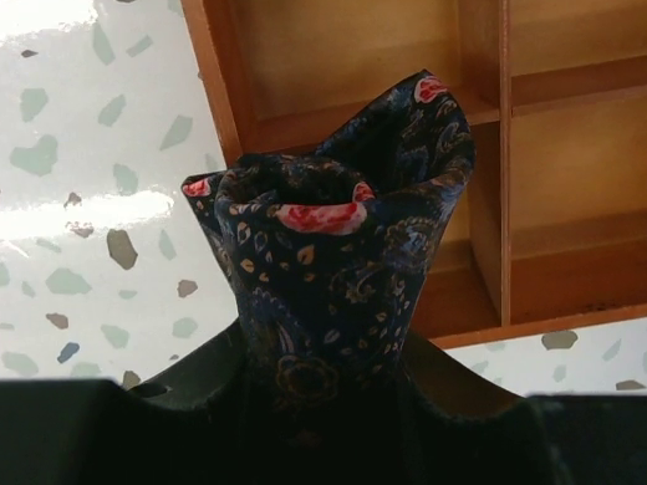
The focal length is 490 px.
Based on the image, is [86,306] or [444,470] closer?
[444,470]

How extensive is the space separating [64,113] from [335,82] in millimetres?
108

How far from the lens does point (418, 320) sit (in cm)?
20.1

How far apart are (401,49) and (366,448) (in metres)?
0.14

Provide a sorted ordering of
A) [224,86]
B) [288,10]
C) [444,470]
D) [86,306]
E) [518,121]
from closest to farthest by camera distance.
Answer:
[444,470] → [224,86] → [288,10] → [518,121] → [86,306]

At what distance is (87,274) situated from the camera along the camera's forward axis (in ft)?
0.74

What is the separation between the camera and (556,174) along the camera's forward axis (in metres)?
0.21

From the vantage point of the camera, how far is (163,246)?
0.22 metres

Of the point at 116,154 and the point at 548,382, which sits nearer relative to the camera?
the point at 116,154

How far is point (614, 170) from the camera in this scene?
20.8cm

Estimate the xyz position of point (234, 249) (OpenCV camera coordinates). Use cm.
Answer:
(-1.5, 0.1, 8.1)

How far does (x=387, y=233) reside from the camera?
7.6 centimetres

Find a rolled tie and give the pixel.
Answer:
[336,243]

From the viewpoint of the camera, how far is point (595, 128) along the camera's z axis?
0.654ft

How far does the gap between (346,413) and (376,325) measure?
20 millimetres

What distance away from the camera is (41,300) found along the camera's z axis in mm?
233

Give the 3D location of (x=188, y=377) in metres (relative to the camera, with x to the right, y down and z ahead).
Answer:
(-0.022, 0.022, 0.079)

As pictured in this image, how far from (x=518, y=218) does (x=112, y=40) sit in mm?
181
